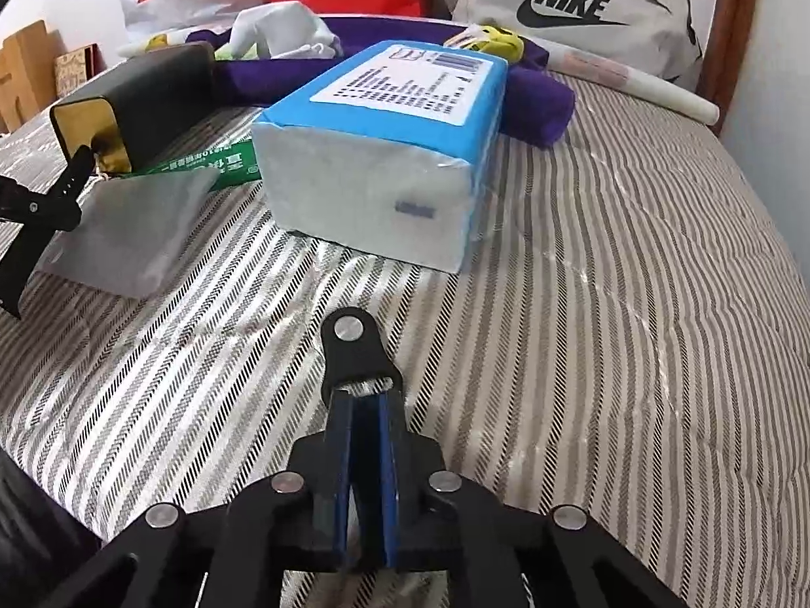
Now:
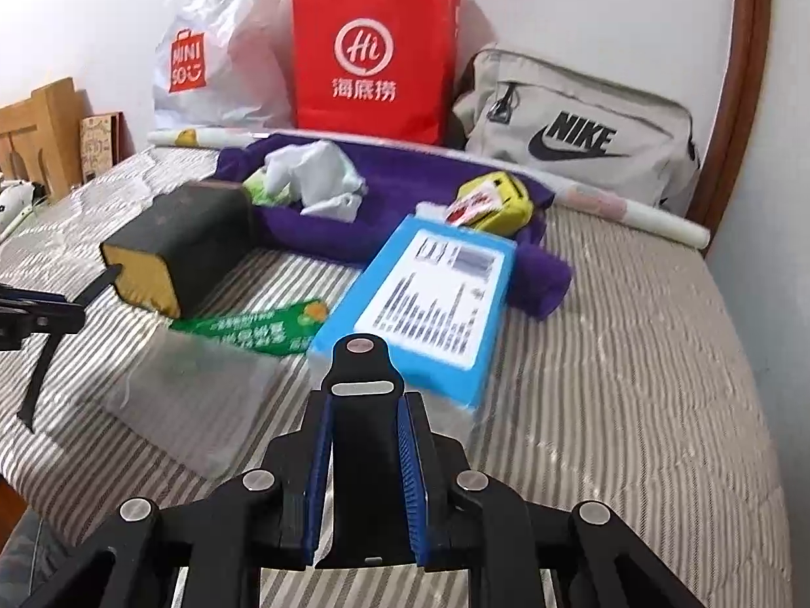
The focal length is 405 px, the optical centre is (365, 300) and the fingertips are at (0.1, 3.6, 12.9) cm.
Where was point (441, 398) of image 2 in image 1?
[421, 150]
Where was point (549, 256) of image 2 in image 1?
[547, 79]
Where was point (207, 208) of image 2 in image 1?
[164, 61]
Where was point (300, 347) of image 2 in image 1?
[257, 171]
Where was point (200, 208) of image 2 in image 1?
[157, 61]
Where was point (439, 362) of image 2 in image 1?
[418, 118]
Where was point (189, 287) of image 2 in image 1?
[141, 137]
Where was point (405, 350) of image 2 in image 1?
[374, 109]
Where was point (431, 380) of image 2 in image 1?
[407, 135]
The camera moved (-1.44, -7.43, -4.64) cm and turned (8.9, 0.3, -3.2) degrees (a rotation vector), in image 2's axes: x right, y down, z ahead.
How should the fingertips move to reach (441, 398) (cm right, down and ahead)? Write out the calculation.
Match in image 1: (421, 150)
Lens distortion: small
Without the rotation = (421, 150) rotated by (-8.9, -0.3, 3.2) degrees = (423, 221)
Disparity in y = 221 - 398 = -177 px
Pixels from centre = 221 - 300 = -79 px
Depth = (focal length * move down - pixels from centre * move ahead) / disparity = (405 * (-7.43) - (-79) * (-4.64)) / (-177) = (-3009.15 - 366.56) / (-177) = -3375.71 / (-177) = 19.1 cm
Right of the camera ≈ 3.7 cm
Down from the camera ≈ 4.8 cm
From the fingertips = (right, down, depth) - fingertips = (3.7, 4.8, 19.1) - (0.1, 3.6, 12.9) = (3.6, 1.2, 6.2) cm
Is that point where the fingertips would close? no
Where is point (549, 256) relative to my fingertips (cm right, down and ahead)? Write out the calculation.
Match in image 1: (547, 79)
Lens distortion: too large to triangulate
Estimated depth ≈ 29.4 cm
Right of the camera ≈ 14.4 cm
Down from the camera ≈ -3.5 cm
From the fingertips = (right, down, depth) - fingertips = (14.4, -3.5, 29.4) - (0.1, 3.6, 12.9) = (14.3, -7.1, 16.5) cm
Is that point where the fingertips would close? no
